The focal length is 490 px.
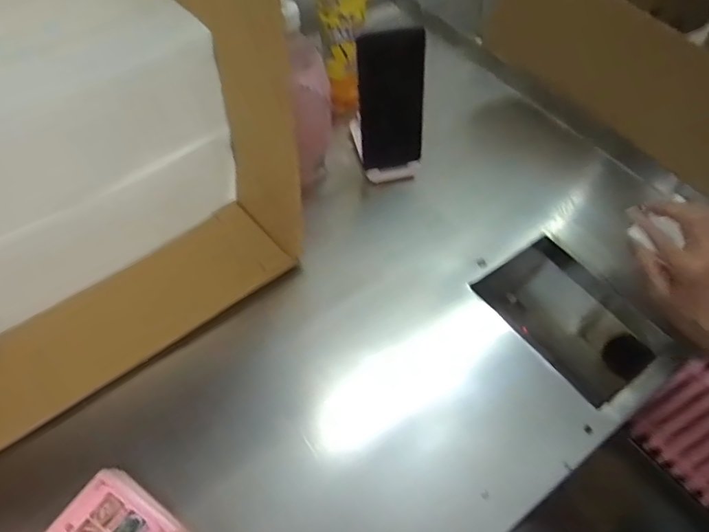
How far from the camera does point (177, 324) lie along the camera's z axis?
19.87 inches

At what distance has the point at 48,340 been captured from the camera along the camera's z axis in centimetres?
44.9

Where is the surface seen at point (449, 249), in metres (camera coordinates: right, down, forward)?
(0.109, -0.018, 0.556)

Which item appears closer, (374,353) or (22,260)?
(22,260)

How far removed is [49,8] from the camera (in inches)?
16.37

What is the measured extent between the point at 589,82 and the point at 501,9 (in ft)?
0.60

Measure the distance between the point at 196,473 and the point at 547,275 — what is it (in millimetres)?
507

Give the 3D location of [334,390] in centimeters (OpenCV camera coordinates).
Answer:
(-2.2, 13.6, 53.3)

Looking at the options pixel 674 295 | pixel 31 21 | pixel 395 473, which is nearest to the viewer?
pixel 31 21

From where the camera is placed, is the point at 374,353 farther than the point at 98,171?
Yes

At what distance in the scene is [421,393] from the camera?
51.5 cm

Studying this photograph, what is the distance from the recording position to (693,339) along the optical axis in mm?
472

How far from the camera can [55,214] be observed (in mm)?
452

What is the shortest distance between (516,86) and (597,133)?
0.14m

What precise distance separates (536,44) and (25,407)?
0.81 meters

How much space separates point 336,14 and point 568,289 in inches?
18.25

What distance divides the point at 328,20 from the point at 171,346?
0.42 metres

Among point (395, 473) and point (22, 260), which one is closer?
point (22, 260)

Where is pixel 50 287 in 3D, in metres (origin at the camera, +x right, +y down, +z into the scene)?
(-0.283, 0.020, 0.453)

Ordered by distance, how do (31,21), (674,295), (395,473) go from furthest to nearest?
(395,473)
(674,295)
(31,21)

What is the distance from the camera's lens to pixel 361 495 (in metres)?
0.51

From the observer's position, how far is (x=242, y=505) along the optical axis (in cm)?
49.6

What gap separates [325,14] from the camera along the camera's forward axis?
58.4cm
